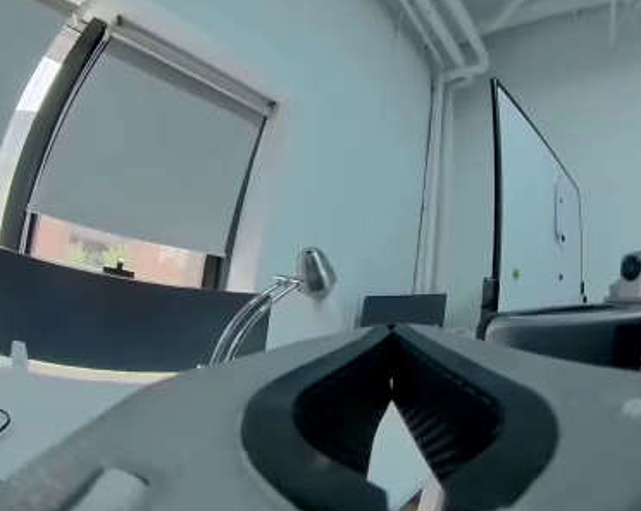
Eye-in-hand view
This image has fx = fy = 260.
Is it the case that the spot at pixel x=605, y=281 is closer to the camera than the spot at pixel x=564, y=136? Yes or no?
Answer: yes
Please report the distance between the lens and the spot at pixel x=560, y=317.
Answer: 76 mm
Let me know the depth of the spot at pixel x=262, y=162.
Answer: 1035 mm
